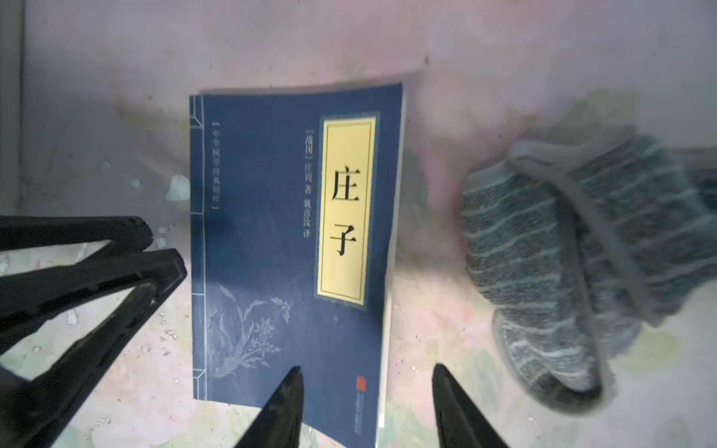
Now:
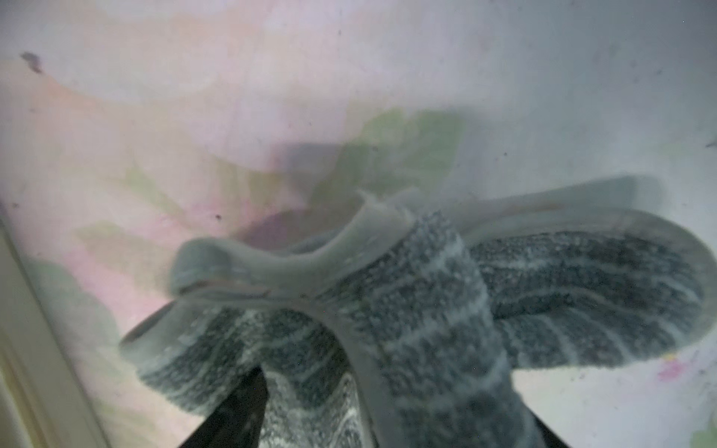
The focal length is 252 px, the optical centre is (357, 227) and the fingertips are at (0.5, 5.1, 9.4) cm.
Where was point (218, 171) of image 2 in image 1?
[507, 112]
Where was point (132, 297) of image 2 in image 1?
[442, 175]
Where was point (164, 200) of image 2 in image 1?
[477, 125]
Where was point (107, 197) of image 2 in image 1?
[451, 120]
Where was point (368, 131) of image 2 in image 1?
[589, 98]
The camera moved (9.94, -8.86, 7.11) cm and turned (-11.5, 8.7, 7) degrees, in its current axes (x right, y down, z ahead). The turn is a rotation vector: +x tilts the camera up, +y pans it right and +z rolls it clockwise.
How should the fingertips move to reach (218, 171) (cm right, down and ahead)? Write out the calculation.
Match in image 1: (507, 112)
Lens distortion: small
Corrected for the turn = (507, 112) rotated by (11.5, -8.7, -7) degrees = (456, 39)
Parallax in x = 456 - 218 = 238 px
Pixels from centre = 456 - 357 = 99 px
Depth = (focal length · move right - pixels from centre · move ahead) / parallax = (252 · 9.94 - 99 · 7.11) / 238 = (2504.88 - 703.89) / 238 = 1800.99 / 238 = 7.6 cm
Right of the camera = (x - centre x) · depth / focal length = (218 - 357) · 7.6 / 252 = -4.2 cm
Down from the camera = (y - centre y) · depth / focal length = (171 - 227) · 7.6 / 252 = -1.7 cm
Offset = (right, down, depth) - fingertips = (-4.2, -1.7, 7.6) - (0.5, 5.1, 9.4) = (-4.7, -6.8, -1.8) cm
Is that point where the fingertips would close? no
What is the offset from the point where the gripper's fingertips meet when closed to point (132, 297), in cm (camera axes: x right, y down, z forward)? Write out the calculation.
Match in image 1: (442, 175)
Lens distortion: small
Corrected for the turn = (442, 175) rotated by (11.5, -8.7, -7) degrees = (395, 114)
Parallax in x = 395 - 132 = 263 px
Pixels from centre = 395 - 357 = 38 px
Depth = (focal length · move right - pixels from centre · move ahead) / parallax = (252 · 9.94 - 38 · 7.11) / 263 = (2504.88 - 270.18) / 263 = 2234.7 / 263 = 8.5 cm
Right of the camera ≈ -7.6 cm
Down from the camera ≈ 2.2 cm
Offset = (right, down, depth) - fingertips = (-7.6, 2.2, 8.5) - (0.5, 5.1, 9.4) = (-8.1, -2.9, -0.9) cm
Is that point where the fingertips would close? no
